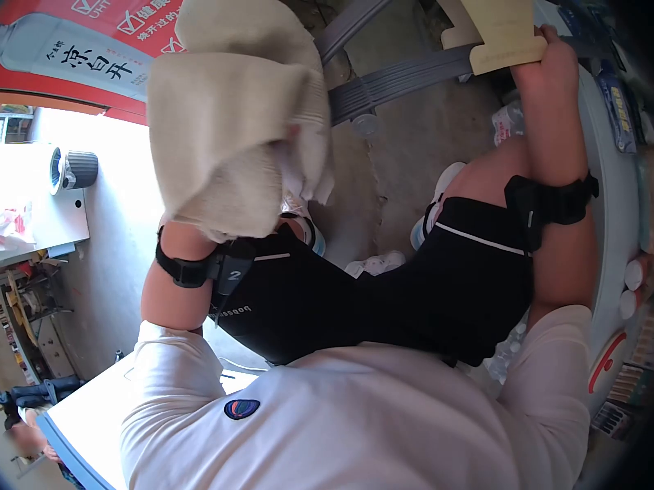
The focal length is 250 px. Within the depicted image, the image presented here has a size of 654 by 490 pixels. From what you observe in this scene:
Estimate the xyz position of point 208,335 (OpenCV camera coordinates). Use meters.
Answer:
(-0.487, 0.385, 0.917)

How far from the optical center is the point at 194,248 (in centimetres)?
21.1

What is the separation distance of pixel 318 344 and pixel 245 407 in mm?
171

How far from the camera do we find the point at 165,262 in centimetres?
21.4

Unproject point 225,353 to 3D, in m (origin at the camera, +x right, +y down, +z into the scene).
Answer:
(-0.410, 0.449, 0.902)

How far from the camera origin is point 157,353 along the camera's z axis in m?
0.22

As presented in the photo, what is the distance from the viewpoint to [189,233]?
0.665ft

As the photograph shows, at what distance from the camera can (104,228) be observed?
33.20 inches

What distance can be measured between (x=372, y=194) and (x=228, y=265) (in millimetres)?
573

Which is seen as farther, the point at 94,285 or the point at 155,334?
the point at 94,285

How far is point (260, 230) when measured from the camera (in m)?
0.19

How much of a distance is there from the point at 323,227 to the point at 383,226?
0.18 metres

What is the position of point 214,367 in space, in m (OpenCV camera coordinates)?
(-0.150, 0.169, 0.289)

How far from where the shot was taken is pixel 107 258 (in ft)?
2.86

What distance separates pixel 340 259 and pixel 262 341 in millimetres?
449

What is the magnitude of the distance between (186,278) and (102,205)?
1122 mm

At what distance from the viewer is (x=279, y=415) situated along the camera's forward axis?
182 mm

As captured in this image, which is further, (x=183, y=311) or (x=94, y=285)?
(x=94, y=285)

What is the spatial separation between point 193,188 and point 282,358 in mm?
334

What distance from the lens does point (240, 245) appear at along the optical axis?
25.3cm
